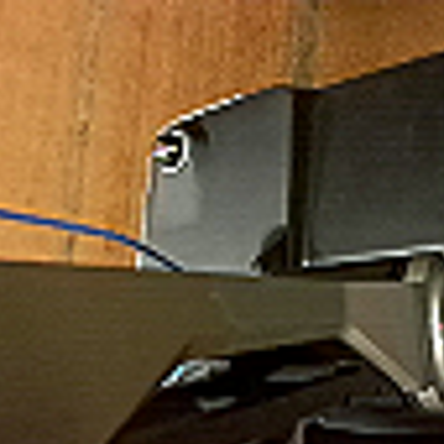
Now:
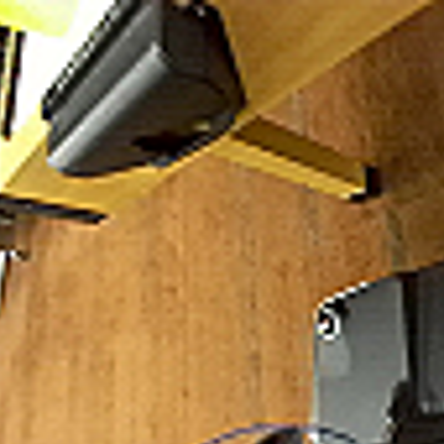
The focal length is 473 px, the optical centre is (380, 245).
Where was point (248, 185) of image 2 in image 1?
out of view
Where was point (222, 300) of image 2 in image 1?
[47, 50]
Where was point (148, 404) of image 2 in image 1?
out of view
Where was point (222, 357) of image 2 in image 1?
[35, 125]
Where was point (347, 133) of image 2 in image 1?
out of view
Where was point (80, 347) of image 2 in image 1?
out of view
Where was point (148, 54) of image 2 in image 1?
out of view
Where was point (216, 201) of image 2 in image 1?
out of view
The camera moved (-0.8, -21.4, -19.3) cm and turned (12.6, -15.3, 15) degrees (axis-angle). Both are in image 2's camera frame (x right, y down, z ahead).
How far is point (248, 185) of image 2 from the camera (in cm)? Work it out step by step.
Same point in image 1: out of view, so can't triangulate
Estimated depth ≈ 167.8 cm
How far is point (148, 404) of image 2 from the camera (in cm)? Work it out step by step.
Same point in image 1: out of view, so can't triangulate
Estimated depth ≈ 196.6 cm
